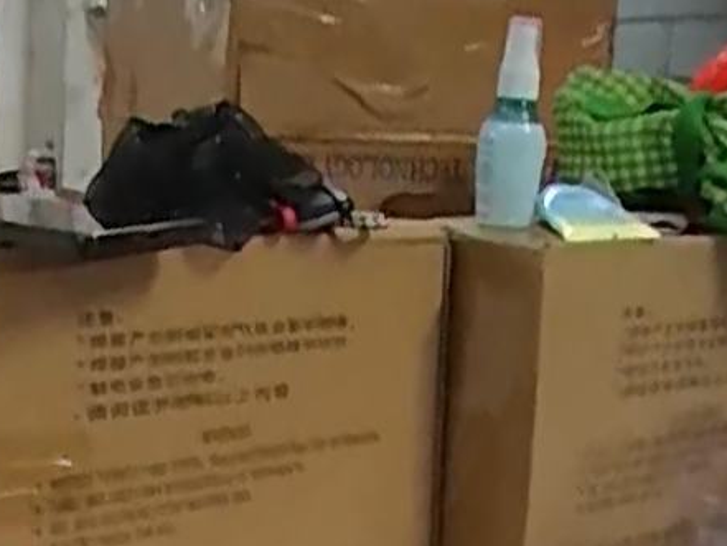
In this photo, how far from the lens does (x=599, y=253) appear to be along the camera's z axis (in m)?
0.645

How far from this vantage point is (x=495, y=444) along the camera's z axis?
2.227ft

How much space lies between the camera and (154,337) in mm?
576

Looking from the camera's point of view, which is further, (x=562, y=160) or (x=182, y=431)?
(x=562, y=160)

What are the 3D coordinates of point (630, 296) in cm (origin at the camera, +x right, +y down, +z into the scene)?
(15.1, 1.3, 66.1)

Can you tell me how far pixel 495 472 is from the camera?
2.219 ft

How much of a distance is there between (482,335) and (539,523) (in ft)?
0.370

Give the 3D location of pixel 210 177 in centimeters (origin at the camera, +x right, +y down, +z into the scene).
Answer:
(-7.5, -4.7, 56.7)

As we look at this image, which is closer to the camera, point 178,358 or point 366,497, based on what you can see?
point 178,358

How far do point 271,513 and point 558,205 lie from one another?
26.7 cm

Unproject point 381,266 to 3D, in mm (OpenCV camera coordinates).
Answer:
(10, -4, 640)

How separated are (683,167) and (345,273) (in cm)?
24.4

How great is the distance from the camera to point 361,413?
0.648 metres

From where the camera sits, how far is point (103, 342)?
558mm

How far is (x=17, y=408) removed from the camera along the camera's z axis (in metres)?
0.540

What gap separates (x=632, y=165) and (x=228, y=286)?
0.299m

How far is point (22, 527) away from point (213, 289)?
14.8 centimetres

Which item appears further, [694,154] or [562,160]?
[562,160]

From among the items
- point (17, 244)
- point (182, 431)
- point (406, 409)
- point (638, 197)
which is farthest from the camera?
point (638, 197)

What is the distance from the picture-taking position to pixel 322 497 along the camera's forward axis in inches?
25.41

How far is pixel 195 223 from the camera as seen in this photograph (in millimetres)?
549

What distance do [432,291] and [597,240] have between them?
9.6cm

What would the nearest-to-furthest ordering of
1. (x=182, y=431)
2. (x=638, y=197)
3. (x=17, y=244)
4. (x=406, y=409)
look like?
1. (x=17, y=244)
2. (x=182, y=431)
3. (x=406, y=409)
4. (x=638, y=197)
